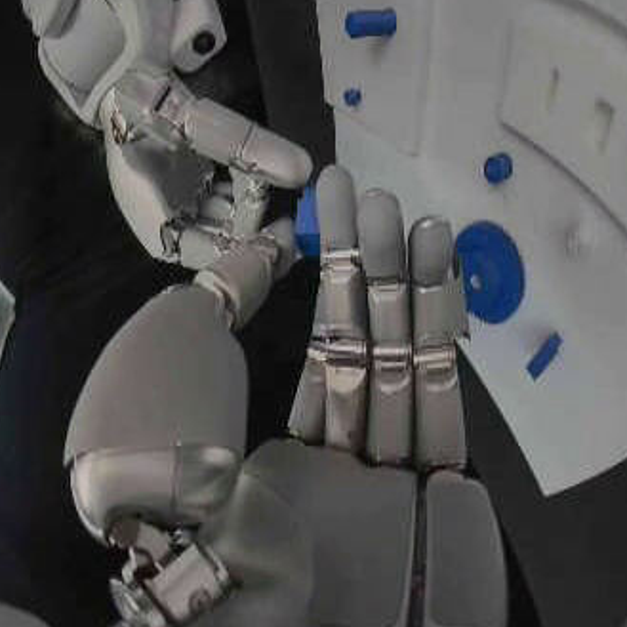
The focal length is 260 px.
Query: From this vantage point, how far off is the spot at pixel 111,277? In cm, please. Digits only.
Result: 92.7
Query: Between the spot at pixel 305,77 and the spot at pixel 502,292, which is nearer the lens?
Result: spot at pixel 502,292
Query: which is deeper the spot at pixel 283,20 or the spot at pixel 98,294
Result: spot at pixel 98,294
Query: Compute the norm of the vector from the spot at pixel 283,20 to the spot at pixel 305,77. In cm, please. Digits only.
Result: 9.1
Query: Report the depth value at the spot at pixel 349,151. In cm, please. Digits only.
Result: 29.8
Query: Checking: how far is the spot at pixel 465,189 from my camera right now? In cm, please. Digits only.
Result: 16.6
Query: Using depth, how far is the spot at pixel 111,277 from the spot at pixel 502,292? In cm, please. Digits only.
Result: 127.6
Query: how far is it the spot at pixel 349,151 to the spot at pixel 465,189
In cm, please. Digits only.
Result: 17.2
